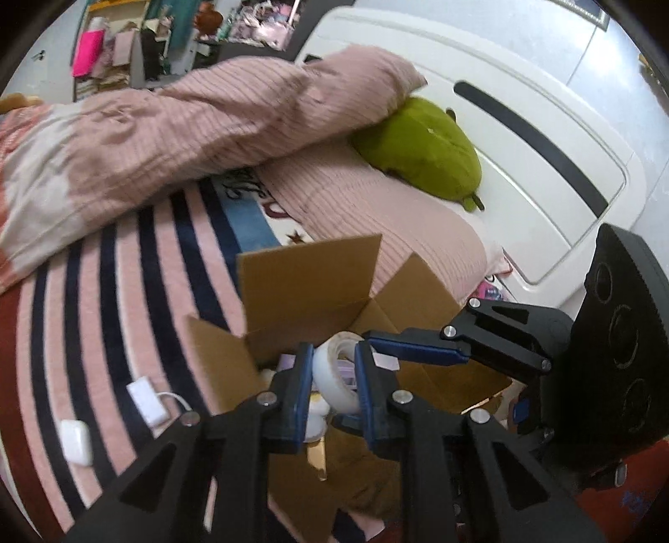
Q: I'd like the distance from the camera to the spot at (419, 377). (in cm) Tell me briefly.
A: The camera is 22.7 cm from the spot at (419, 377).
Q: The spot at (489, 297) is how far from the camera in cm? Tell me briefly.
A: Roughly 44.2 cm from the viewpoint.
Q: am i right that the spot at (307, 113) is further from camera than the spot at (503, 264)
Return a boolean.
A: false
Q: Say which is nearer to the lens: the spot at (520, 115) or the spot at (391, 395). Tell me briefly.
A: The spot at (391, 395), I think.
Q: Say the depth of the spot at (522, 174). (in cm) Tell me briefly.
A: It's about 47.2 cm away.
